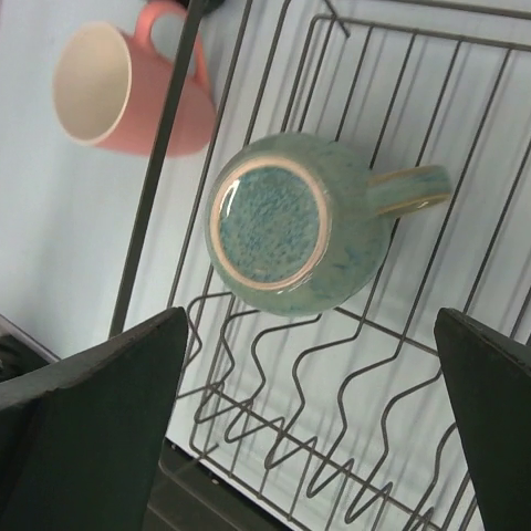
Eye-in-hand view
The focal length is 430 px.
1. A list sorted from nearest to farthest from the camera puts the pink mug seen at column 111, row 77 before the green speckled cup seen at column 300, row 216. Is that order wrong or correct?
wrong
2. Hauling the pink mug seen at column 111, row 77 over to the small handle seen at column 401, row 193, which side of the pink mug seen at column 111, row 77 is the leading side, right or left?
right
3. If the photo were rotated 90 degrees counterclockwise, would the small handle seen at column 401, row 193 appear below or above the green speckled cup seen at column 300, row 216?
above
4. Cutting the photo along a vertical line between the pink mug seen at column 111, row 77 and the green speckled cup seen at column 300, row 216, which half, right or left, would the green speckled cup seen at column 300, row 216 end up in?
right
